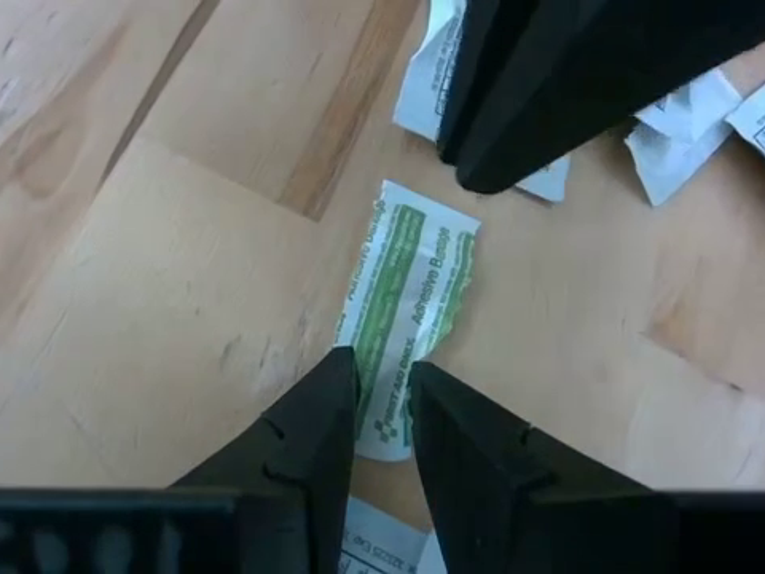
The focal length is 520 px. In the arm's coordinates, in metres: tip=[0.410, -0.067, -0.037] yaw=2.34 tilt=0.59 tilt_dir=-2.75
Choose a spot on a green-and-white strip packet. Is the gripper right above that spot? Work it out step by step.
Green-and-white strip packet: pixel (410, 295)
Spot straight below the gripper: (374, 381)
Offset right in the picture ≈ 0.007 m
Offset up in the picture ≈ 0.018 m
Picture right, in the arm's axes = (cos(yaw), sin(yaw)) = (cos(2.34), sin(2.34)) = (-0.696, 0.718)
Picture up, in the arm's axes = (-sin(yaw), cos(yaw)) = (-0.718, -0.696)
Move = offset right * picture right + offset up * picture up = 0.007 * (-0.696, 0.718) + 0.018 * (-0.718, -0.696) = (-0.018, -0.008) m
Target = tip + move = (0.410, -0.067) + (-0.018, -0.008) = (0.392, -0.075) m
Distance to move = sqrt((-0.018)^2 + (-0.008)^2) = 0.01970 m
Lined up (within 0.02 m)? 0.01970 < 0.02, so yes
